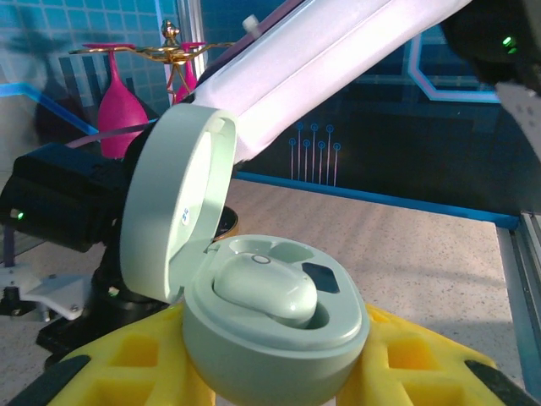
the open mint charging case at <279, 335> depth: 0.05 m.
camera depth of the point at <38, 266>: 0.51 m.
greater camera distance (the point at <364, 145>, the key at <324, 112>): No key visible.
